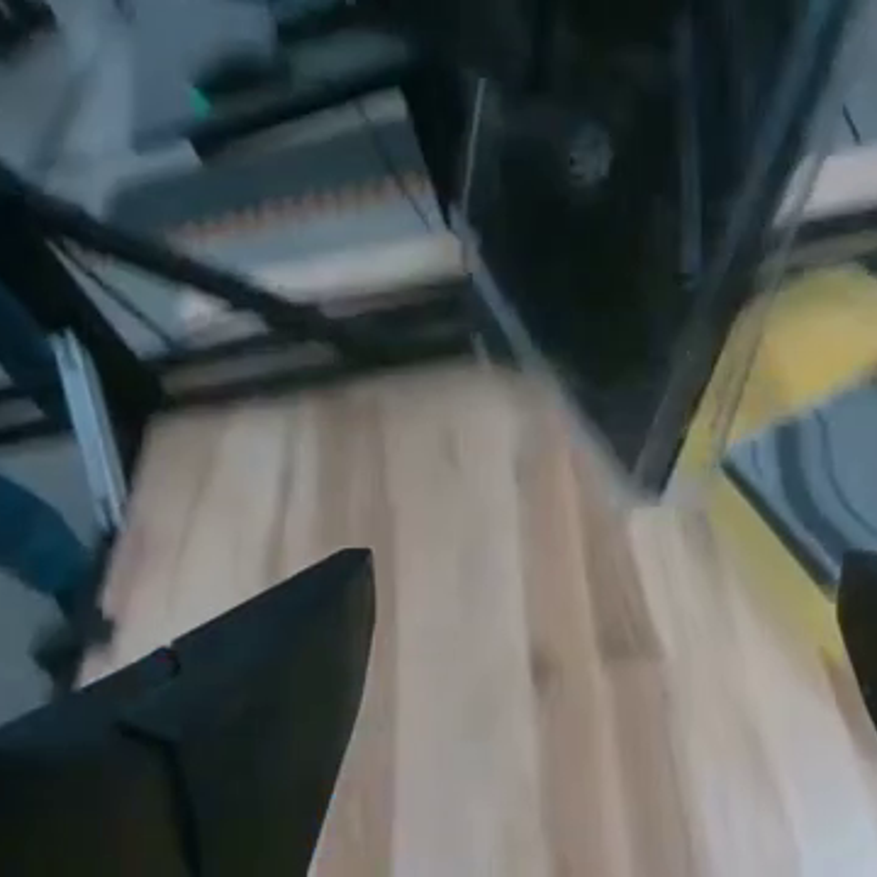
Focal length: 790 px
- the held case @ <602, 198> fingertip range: 0.120 meters
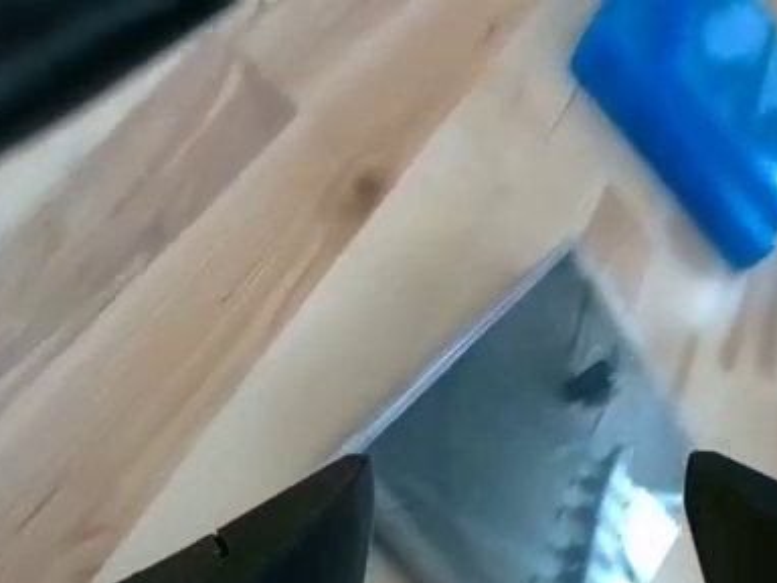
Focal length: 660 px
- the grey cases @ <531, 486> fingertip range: 0.167 meters
